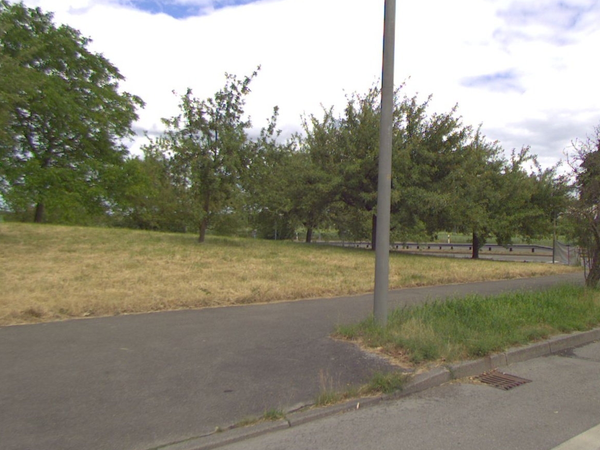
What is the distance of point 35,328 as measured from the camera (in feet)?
22.2

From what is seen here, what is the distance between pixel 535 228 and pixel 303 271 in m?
15.1

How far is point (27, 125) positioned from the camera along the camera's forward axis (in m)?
23.6

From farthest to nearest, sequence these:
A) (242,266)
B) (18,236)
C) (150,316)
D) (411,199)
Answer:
(411,199) → (18,236) → (242,266) → (150,316)

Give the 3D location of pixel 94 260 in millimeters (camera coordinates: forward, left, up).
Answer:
(10827, 4127, -703)

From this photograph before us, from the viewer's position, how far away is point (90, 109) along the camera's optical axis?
24464mm

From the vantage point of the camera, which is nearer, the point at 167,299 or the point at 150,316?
the point at 150,316

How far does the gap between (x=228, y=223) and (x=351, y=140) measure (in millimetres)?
24800

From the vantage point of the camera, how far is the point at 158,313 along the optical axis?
25.9 feet

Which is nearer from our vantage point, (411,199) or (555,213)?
(411,199)

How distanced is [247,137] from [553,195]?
49.7 feet

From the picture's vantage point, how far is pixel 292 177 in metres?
19.1

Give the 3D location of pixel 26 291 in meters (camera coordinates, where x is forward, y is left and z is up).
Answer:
(8.15, 4.10, -0.97)

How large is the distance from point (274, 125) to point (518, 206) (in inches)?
516

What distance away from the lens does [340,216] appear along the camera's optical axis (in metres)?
32.3

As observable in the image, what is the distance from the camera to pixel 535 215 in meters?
23.2

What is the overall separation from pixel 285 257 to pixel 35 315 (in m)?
7.50

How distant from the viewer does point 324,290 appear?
34.0 ft

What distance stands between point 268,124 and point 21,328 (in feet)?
37.0

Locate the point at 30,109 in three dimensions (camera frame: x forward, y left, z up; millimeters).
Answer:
(21556, 10632, 4425)

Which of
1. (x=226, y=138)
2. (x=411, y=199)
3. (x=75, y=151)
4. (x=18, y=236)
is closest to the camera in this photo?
(x=18, y=236)

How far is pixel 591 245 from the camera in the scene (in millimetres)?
9945

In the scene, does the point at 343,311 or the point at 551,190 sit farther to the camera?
the point at 551,190
